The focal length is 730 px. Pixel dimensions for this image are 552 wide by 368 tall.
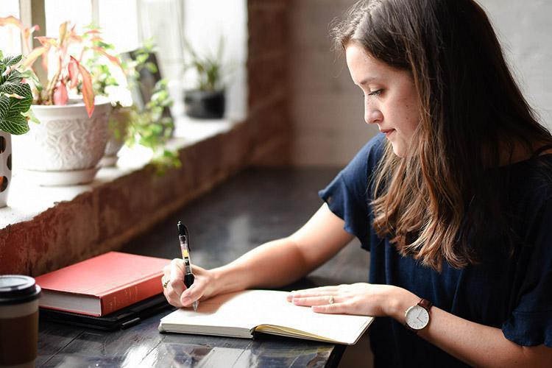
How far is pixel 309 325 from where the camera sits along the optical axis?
1304 millimetres

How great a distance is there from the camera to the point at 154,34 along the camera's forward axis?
2.72 m

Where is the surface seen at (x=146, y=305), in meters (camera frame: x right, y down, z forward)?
(-0.26, 0.24, 1.42)

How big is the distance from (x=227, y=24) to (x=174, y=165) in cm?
97

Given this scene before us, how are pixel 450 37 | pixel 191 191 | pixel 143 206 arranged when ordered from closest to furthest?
pixel 450 37 → pixel 143 206 → pixel 191 191

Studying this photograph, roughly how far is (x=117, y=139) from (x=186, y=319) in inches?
31.6

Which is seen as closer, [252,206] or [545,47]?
[252,206]

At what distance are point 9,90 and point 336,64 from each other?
2.46 m

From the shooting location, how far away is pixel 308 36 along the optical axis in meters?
3.60

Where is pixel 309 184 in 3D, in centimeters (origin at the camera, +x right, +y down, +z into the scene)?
(13, 0, 278)

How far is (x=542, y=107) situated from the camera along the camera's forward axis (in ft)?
9.87

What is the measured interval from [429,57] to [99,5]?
4.28 feet

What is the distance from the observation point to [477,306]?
144cm

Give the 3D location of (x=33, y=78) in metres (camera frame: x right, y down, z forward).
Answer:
(-0.50, -0.22, 1.49)

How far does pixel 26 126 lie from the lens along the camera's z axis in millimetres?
1354

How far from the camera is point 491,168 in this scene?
1375 millimetres

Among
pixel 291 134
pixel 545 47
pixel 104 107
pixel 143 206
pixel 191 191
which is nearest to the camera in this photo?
pixel 104 107

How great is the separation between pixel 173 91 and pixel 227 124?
254 millimetres

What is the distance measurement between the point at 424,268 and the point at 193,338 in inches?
20.7

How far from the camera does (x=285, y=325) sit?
1.29m

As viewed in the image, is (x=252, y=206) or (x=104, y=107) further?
(x=252, y=206)

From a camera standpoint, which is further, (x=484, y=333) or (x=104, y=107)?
(x=104, y=107)

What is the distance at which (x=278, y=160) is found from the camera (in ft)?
12.0
